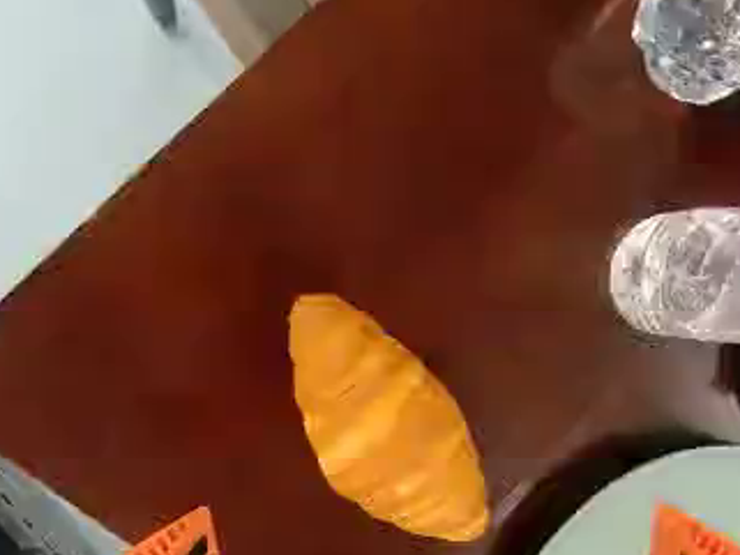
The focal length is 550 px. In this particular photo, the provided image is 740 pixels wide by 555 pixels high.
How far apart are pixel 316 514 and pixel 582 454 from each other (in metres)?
0.15

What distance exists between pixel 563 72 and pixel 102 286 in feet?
0.75

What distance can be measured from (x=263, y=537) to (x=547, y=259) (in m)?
0.20

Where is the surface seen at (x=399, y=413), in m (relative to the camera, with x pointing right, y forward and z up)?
(0.012, 0.227, -0.057)

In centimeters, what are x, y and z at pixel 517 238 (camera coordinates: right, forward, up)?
(7.4, 27.9, 1.9)

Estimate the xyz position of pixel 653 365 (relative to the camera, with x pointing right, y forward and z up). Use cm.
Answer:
(16.0, 29.4, -4.7)

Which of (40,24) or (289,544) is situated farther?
(40,24)

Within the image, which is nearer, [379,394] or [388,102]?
[379,394]

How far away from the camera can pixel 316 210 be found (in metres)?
0.26

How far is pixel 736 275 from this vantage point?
0.20 meters

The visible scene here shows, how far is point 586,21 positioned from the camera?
28.3cm

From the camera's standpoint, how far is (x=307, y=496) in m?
0.26

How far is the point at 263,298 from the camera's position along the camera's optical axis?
0.26 m

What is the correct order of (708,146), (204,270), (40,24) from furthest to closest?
1. (40,24)
2. (708,146)
3. (204,270)

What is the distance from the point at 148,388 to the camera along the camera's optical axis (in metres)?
0.25

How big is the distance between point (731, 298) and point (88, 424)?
27.5 centimetres

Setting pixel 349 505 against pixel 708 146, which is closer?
pixel 349 505

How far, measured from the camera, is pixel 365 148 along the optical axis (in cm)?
26.6

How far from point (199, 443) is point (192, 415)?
0.044ft

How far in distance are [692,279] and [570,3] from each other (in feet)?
0.47

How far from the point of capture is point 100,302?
0.25m

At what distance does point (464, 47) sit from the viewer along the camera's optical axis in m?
0.27

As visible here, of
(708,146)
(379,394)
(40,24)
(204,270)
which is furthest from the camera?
(40,24)
